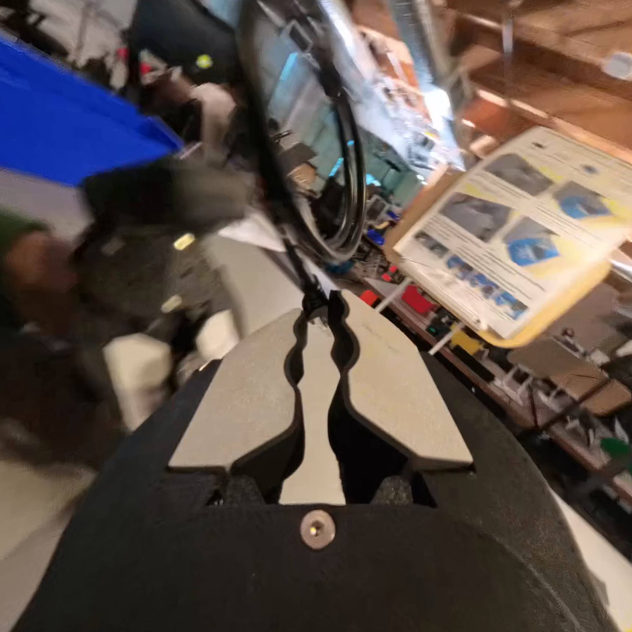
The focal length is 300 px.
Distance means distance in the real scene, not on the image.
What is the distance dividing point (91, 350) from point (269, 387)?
12.7 centimetres

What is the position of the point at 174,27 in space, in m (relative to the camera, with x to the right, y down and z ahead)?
(-1.876, -3.861, 4.142)

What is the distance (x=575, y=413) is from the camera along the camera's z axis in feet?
5.08

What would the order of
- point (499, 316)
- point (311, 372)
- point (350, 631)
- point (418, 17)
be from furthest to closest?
point (418, 17) → point (499, 316) → point (311, 372) → point (350, 631)

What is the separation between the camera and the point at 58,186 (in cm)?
41.4

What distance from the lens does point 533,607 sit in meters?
0.04

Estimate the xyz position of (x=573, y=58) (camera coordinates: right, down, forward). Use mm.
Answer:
(2815, -2801, 3235)

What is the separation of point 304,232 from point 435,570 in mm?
114

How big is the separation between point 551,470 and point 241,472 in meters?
1.92

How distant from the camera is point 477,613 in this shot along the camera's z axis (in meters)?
0.04

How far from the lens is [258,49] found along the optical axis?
10.8 centimetres

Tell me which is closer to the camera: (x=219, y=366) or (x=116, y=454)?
(x=116, y=454)

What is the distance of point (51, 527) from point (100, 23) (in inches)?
241.04

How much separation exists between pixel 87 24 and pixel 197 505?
6132 millimetres

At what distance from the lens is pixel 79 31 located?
154.36 inches

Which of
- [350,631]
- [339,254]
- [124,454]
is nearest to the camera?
[350,631]

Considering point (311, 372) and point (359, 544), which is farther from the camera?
point (311, 372)

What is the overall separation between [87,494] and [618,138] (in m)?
5.08

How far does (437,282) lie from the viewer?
0.58 meters

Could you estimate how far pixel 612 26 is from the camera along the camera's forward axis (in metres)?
2.40

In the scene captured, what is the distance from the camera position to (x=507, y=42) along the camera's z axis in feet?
8.98

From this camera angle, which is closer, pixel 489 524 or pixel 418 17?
pixel 489 524

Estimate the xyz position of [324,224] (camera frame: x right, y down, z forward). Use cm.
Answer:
(12.9, -128.1, 421.2)
